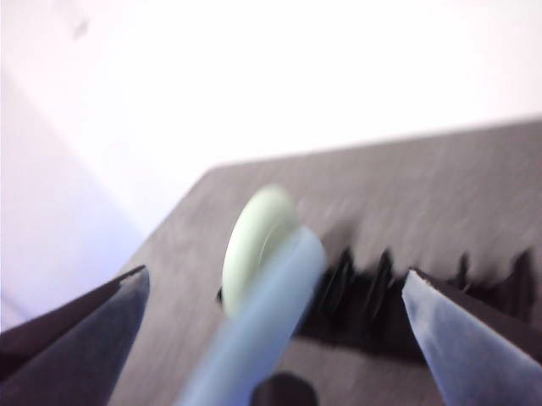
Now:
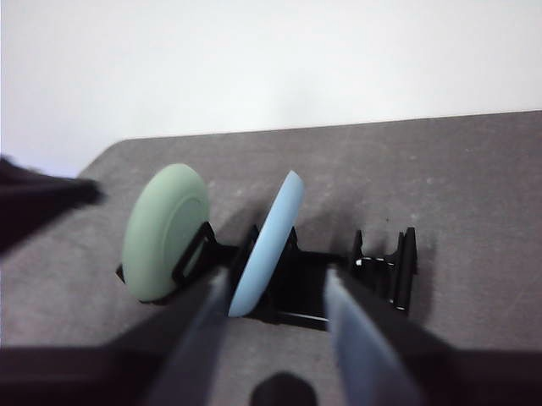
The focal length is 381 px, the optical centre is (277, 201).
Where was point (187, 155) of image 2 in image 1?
[275, 176]
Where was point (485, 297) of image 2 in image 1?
out of view
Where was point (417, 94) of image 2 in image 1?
[523, 94]
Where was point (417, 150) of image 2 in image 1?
[528, 158]
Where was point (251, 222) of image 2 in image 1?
[343, 242]
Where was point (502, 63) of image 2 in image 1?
out of view
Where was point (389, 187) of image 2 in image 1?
[496, 201]
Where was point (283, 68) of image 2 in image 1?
[367, 83]
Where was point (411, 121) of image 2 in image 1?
[517, 124]
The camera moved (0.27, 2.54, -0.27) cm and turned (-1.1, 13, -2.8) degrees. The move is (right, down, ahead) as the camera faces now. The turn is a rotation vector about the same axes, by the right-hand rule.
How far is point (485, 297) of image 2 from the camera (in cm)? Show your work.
Same point in image 1: out of view, so can't triangulate
Estimated depth ≈ 45.7 cm
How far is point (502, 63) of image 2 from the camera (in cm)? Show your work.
Same point in image 1: out of view, so can't triangulate
Estimated depth ≈ 66.3 cm
